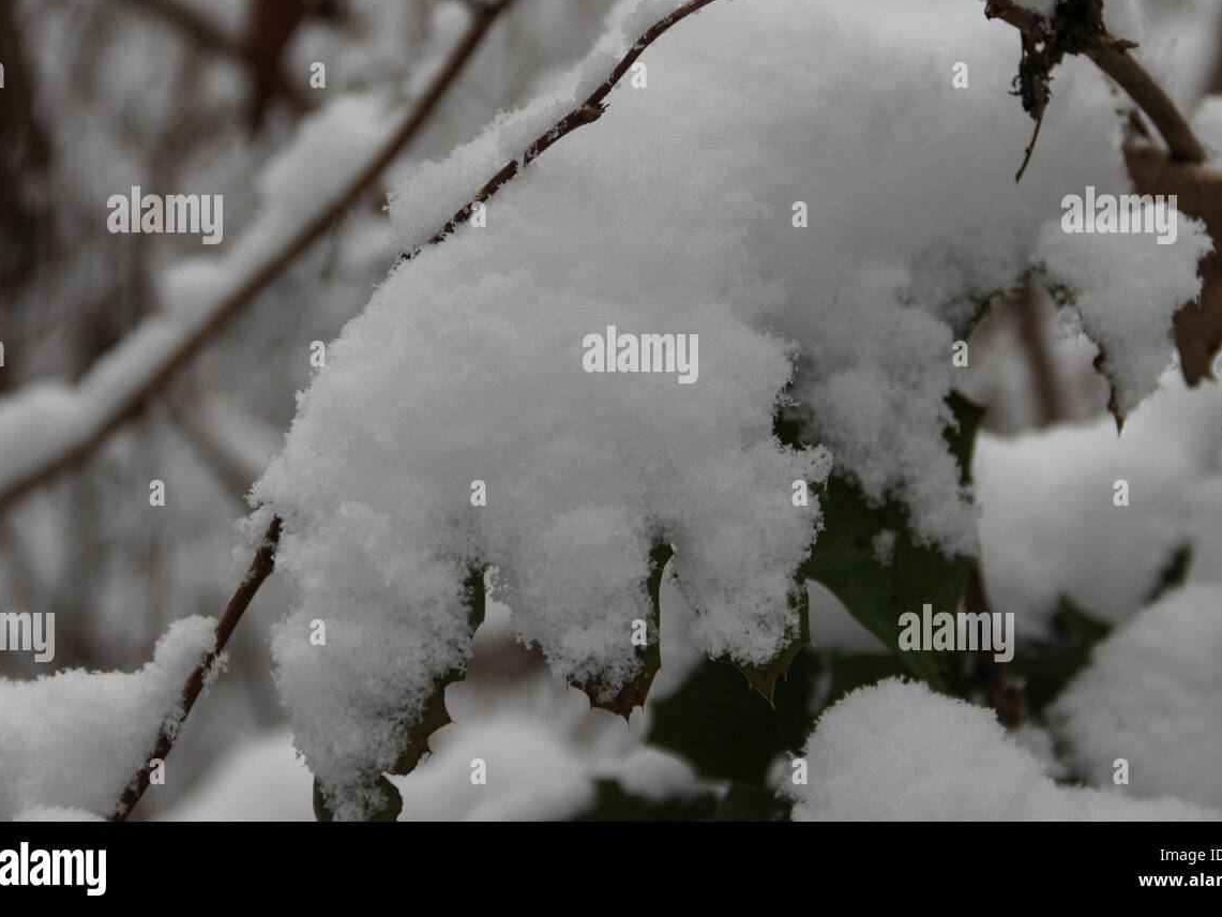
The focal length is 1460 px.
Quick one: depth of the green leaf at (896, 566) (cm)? 27.6 centimeters
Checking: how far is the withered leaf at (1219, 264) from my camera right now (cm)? 29.4 centimeters
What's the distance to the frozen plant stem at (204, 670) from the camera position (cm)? 24.4 centimeters
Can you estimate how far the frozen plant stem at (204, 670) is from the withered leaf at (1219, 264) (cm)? 20.9 centimeters
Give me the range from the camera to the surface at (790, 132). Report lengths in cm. 27.1 centimeters
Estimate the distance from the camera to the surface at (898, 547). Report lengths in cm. 27.6 centimeters
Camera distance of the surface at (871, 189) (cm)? 27.6 centimeters
